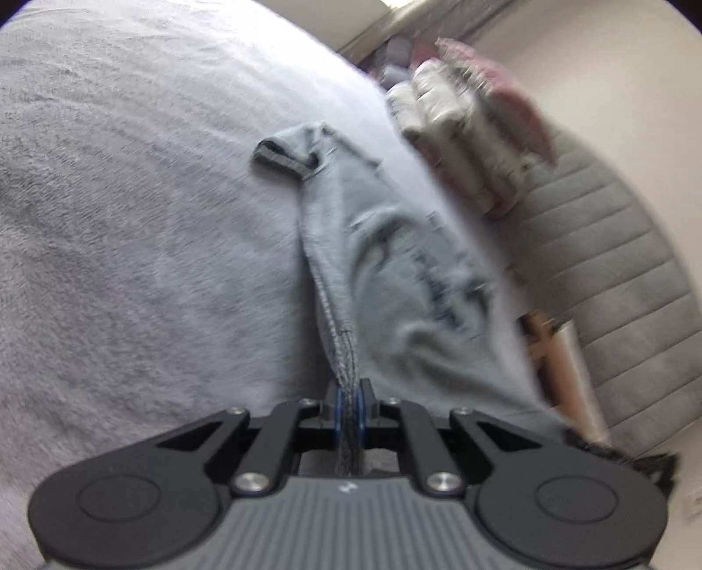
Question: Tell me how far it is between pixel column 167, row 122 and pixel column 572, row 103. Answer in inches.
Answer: 74.8 inches.

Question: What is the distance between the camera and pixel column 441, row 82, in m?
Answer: 0.989 meters.

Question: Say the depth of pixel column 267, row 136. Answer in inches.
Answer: 13.9 inches.

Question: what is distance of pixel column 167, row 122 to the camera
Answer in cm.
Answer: 24.1 centimeters.

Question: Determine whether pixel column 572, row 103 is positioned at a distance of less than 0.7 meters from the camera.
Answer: No.

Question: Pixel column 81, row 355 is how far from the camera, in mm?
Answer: 124 millimeters.

